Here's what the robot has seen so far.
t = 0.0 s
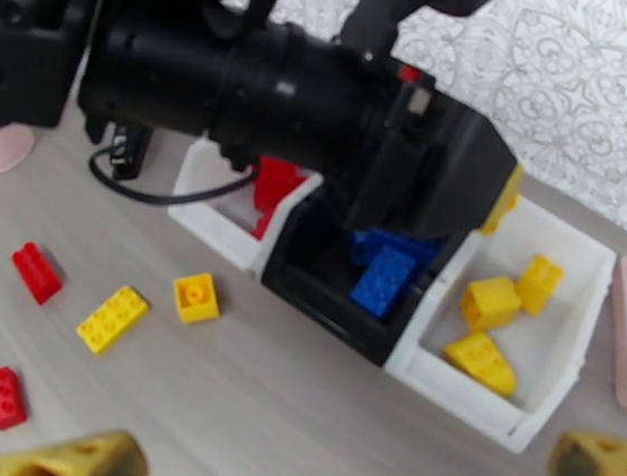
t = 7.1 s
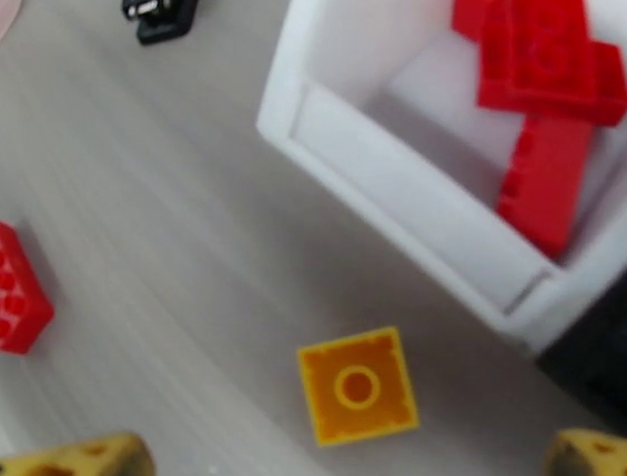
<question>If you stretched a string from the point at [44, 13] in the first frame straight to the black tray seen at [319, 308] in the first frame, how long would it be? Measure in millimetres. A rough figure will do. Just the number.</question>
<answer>280</answer>
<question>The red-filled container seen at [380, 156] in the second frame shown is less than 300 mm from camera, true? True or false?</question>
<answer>True</answer>
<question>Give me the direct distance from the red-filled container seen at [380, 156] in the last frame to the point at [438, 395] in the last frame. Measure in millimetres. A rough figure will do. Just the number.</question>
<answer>84</answer>
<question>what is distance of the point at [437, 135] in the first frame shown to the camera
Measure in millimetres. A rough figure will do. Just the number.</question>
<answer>179</answer>
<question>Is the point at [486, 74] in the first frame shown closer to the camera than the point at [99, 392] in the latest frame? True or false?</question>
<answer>False</answer>
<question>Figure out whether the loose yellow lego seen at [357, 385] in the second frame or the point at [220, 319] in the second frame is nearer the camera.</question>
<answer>loose yellow lego seen at [357, 385] in the second frame</answer>
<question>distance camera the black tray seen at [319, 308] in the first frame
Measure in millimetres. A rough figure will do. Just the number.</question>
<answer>349</answer>
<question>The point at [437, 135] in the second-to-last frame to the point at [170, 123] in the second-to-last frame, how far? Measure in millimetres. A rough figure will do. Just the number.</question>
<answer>105</answer>
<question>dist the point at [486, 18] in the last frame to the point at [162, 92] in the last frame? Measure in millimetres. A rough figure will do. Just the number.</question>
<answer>155</answer>
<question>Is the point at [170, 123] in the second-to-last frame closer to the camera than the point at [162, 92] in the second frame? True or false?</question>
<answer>True</answer>
